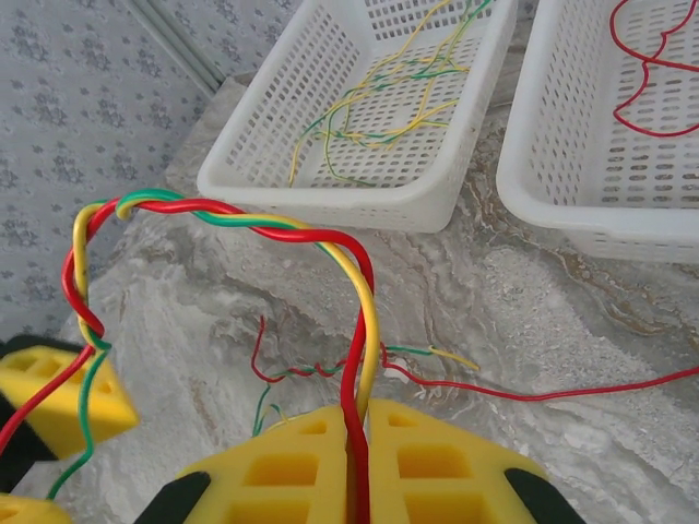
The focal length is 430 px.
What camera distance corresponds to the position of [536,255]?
326mm

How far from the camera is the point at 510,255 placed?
337 millimetres

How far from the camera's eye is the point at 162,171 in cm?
77.1

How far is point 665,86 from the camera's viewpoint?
0.34 meters

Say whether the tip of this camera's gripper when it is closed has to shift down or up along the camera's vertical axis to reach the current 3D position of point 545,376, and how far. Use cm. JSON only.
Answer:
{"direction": "down", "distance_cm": 4.0}

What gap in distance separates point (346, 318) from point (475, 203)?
15.3 cm

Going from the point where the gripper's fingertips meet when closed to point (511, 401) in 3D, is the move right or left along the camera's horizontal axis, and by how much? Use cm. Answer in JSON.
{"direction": "right", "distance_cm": 10.6}

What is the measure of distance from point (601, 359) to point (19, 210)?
2.394ft

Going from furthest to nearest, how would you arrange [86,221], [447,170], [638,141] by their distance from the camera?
[638,141] > [447,170] > [86,221]

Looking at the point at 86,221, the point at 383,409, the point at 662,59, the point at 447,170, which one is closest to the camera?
the point at 383,409

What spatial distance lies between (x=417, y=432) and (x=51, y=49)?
77.5 cm

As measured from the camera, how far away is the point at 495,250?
1.132ft

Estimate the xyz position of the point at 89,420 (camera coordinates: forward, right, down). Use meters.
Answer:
(0.180, -0.112, 0.068)

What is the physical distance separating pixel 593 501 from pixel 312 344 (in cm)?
23.4

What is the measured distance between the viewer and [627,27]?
14.94 inches

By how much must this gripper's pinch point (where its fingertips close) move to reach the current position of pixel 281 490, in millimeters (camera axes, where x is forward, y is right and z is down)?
(-34, -11, -3)

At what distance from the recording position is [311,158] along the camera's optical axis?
0.50m

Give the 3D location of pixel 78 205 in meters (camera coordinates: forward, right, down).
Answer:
(0.665, -0.429, -0.089)

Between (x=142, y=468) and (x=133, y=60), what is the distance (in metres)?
0.63

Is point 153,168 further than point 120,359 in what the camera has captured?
Yes

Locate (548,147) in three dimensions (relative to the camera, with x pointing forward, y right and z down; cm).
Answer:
(28.2, 13.1, -7.6)

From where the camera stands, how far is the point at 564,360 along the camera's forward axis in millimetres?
281

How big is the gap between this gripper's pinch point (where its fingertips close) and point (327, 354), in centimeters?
28.3

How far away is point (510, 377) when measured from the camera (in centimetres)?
29.2

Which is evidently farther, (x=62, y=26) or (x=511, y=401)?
(x=62, y=26)

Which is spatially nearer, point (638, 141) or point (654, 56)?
point (638, 141)

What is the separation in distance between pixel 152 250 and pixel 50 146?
0.754ft
